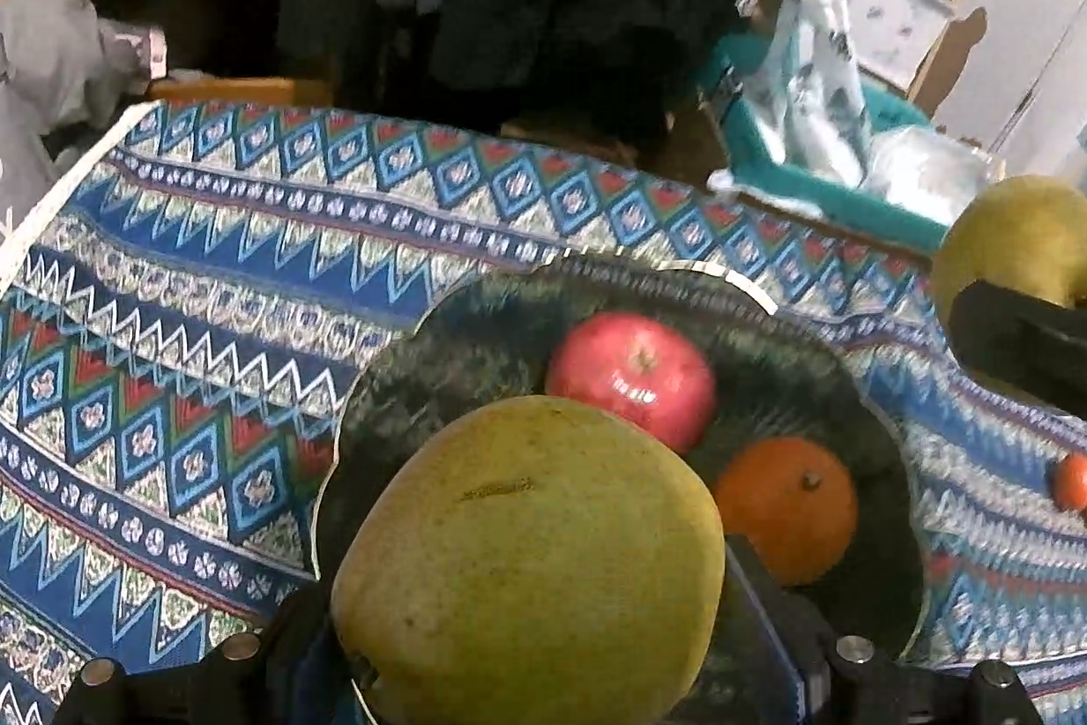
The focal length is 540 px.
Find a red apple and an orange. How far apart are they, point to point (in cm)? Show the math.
Red apple: at (631, 392), depth ≈ 20.0 cm
Orange: at (786, 511), depth ≈ 18.9 cm
Gap in the image plane ≈ 7.5 cm
Depth gap = 20.0 - 18.9 = 1.1 cm
Distance = sqrt(gap in the image plane^2 + depth gap^2) = sqrt(7.5^2 + 1.1^2) = 7.6 cm
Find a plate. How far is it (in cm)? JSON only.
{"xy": [460, 330], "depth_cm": 23.0}
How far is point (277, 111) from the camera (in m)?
0.299
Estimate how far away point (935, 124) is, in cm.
127.3
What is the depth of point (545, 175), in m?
0.303
